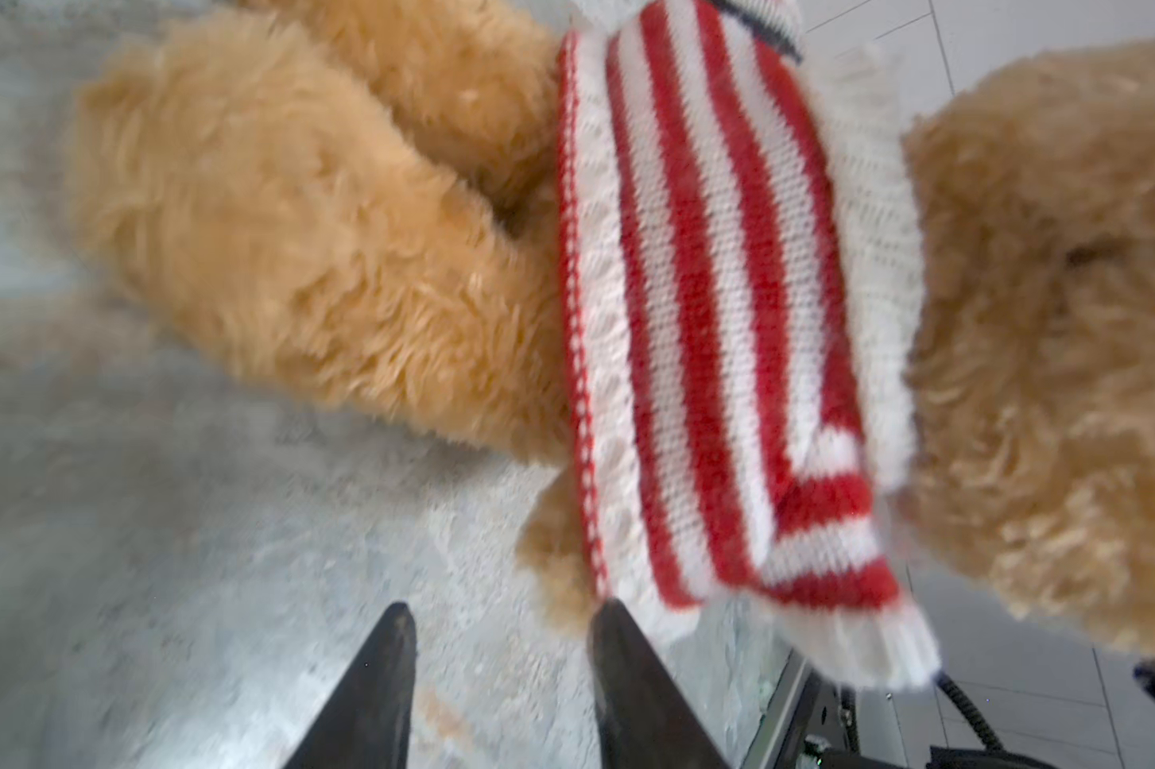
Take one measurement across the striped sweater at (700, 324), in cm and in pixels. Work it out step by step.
Actual size ≈ 6.8 cm
Edge pixels: (567, 331), (916, 315)
Apparent size = √((916 - 567)² + (331 - 315)²) = 349 px
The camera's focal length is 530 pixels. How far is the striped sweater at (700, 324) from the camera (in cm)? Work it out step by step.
Distance from the camera = focal length × actual size / apparent size = 530 × 6.8 / 349 = 10.3 cm
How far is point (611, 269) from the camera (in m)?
0.103
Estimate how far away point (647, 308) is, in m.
0.103
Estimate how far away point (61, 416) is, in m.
0.106
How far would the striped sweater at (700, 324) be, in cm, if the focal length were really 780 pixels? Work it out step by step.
Distance from the camera = focal length × actual size / apparent size = 780 × 6.8 / 349 = 15.2 cm
